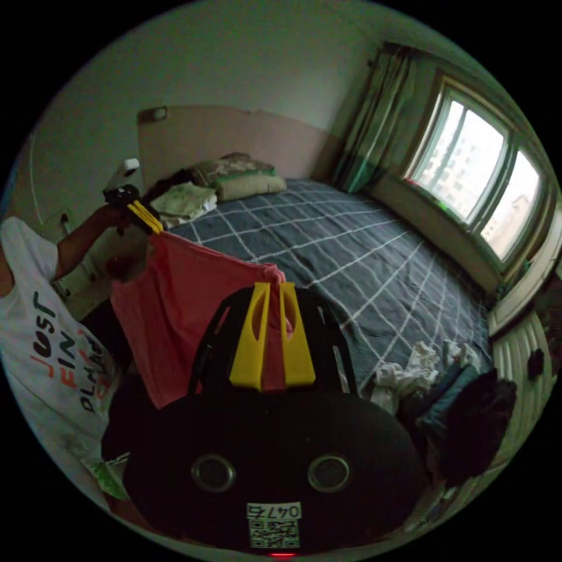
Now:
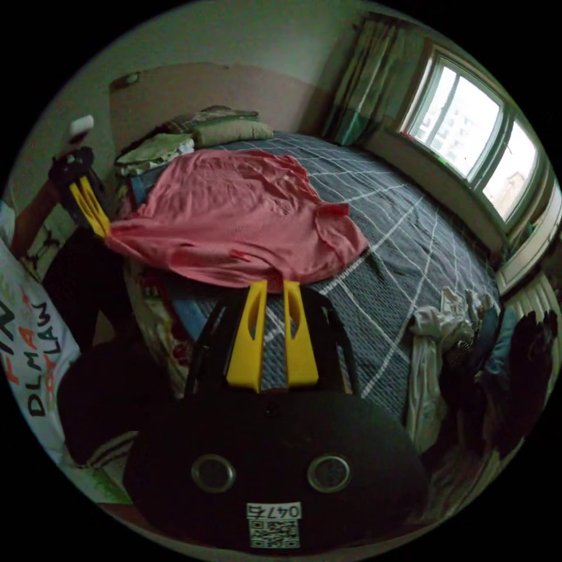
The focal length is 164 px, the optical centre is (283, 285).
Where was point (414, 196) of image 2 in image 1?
[411, 246]
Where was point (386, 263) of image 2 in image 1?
[363, 328]
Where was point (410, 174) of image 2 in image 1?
[411, 221]
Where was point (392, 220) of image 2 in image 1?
[380, 282]
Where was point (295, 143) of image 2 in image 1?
[305, 196]
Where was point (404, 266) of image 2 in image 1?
[379, 329]
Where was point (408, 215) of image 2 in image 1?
[399, 272]
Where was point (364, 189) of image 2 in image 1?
[359, 252]
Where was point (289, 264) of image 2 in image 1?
hidden
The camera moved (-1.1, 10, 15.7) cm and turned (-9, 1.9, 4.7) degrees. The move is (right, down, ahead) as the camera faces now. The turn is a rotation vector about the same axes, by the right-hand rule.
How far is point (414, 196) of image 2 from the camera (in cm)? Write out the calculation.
In image 1: (411, 246)
Lens distortion: too large to triangulate
Depth by eye ≈ 90.1 cm
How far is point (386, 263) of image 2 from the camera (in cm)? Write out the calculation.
In image 1: (363, 328)
Lens distortion: too large to triangulate
Depth by eye ≈ 39.3 cm
